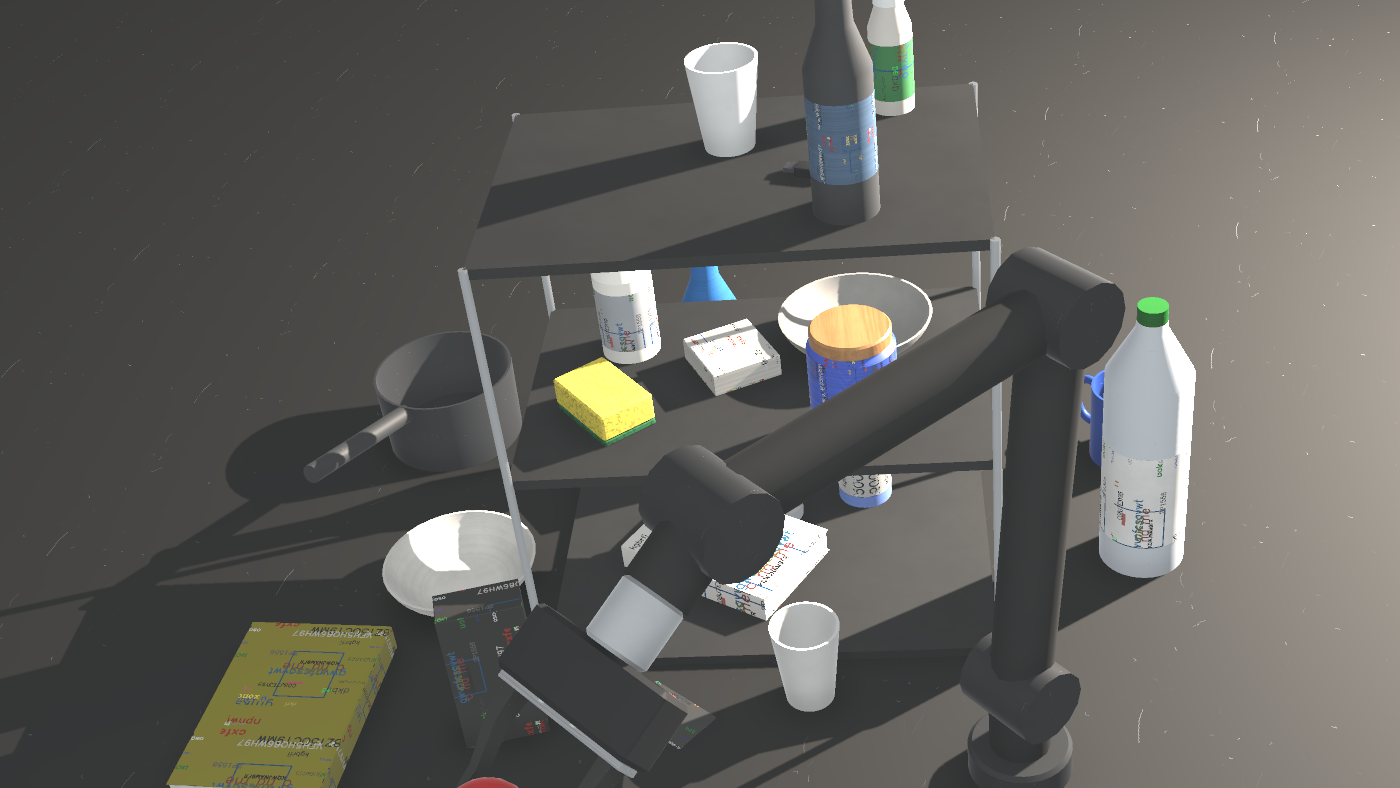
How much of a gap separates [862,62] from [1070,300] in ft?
0.933

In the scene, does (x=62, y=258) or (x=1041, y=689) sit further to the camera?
(x=62, y=258)

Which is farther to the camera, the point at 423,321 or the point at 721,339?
the point at 423,321

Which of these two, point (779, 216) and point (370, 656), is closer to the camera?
point (779, 216)

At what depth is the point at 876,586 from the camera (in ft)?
6.034

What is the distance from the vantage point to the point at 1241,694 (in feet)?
5.488

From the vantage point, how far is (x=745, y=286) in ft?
7.827

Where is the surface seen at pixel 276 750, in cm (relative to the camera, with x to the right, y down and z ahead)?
(-41.7, 35.1, 170.8)

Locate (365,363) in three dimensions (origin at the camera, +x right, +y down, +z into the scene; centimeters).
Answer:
(-44.9, -4.1, 232.8)

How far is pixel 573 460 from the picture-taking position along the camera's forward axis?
1.681 m

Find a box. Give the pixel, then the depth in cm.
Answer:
(477, 650), 165.5 cm

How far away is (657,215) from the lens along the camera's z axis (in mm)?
1573

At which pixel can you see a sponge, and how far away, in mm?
(604, 401), 1695 mm

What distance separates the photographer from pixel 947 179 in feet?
5.151

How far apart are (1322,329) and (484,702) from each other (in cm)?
115.3

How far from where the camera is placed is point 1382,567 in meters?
1.796

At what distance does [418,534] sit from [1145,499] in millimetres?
796

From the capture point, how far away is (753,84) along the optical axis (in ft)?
5.310

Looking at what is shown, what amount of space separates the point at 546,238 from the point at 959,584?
0.598 meters
